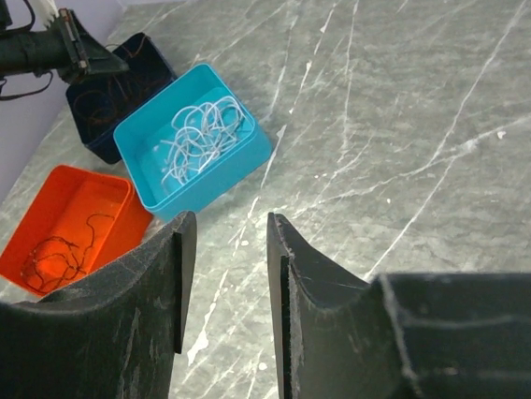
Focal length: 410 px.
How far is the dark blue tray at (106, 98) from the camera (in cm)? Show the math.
Real size ≈ 20.4 cm
Edge pixels: (79, 135), (167, 63)
Apparent size = √((167 - 79)² + (135 - 63)²) = 114 px
Depth = focal length × real size / apparent size = 410 × 20.4 / 114 = 73.4 cm
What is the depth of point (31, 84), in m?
0.783
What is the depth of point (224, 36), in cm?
71.8
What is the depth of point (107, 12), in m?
0.905
